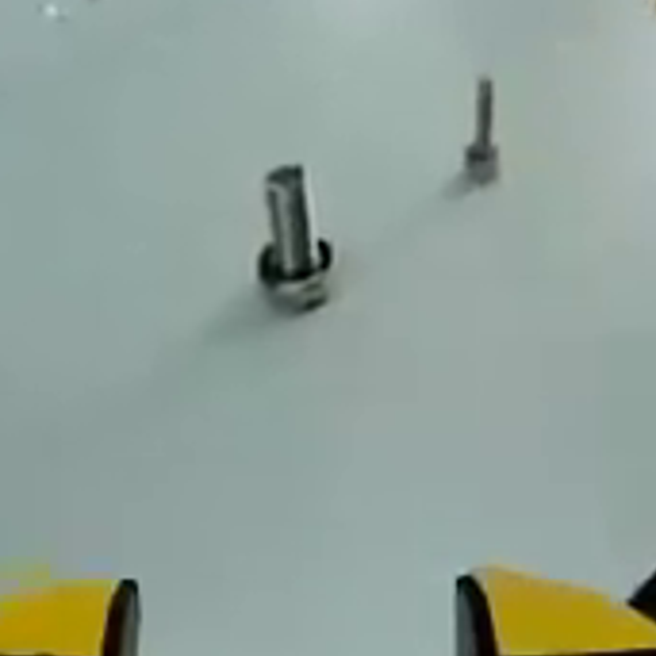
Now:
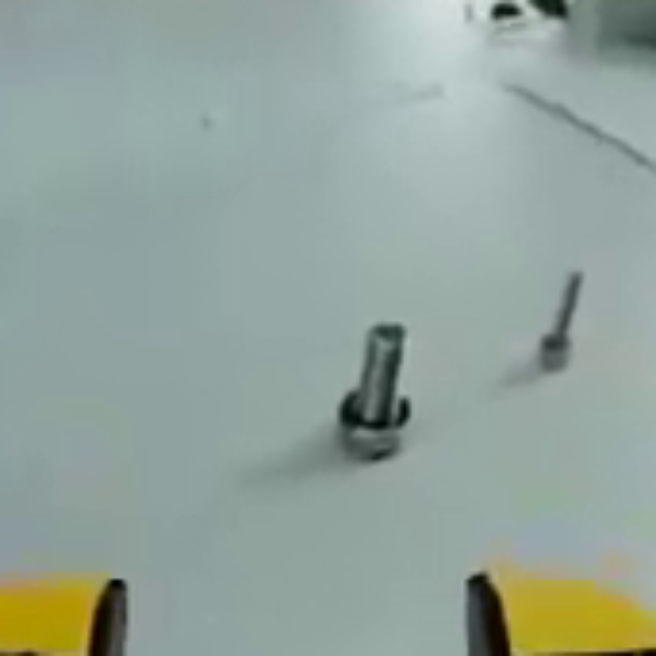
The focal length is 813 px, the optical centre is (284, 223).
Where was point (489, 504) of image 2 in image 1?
[434, 342]
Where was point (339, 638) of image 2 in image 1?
[296, 508]
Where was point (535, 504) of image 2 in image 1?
[482, 328]
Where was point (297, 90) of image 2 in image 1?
out of view
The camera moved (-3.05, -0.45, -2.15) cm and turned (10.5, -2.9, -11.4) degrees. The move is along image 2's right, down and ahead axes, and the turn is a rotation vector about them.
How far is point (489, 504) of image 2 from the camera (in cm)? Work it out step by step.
Match in image 1: (434, 342)
Lens distortion: too large to triangulate
Estimated depth ≈ 36.4 cm
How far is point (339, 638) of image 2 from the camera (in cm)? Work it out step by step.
Match in image 1: (296, 508)
Lens distortion: too large to triangulate
Estimated depth ≈ 30.0 cm
